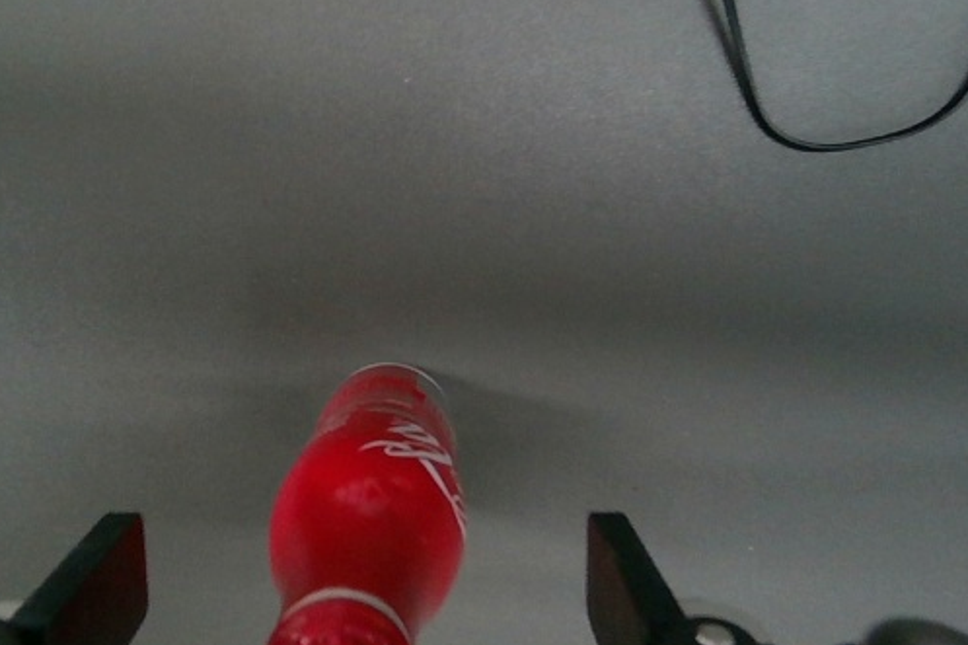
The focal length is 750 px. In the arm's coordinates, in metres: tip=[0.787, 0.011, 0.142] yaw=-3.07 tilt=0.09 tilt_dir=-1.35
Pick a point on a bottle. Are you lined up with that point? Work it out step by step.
Bottle: pixel (367, 527)
Spot straight below the gripper: (360, 513)
Offset right in the image ~ 0.002 m
Offset up in the image ~ -0.003 m
Image right, in the arm's axes = (cos(yaw), sin(yaw)) = (cos(-3.07), sin(-3.07)) = (-0.997, -0.072)
Image up, in the arm's axes = (-sin(yaw), cos(yaw)) = (0.072, -0.997)
Move = offset right * image right + offset up * image up = 0.002 * (-0.997, -0.072) + (-0.003) * (0.072, -0.997) = (-0.002, 0.003) m
New position = tip + move = (0.787, 0.011) + (-0.002, 0.003) = (0.785, 0.014) m
Distance to move = sqrt((-0.002)**2 + 0.003**2) = 0.004 m
Lined up (within 0.02 m)? 0.004 < 0.02, so yes
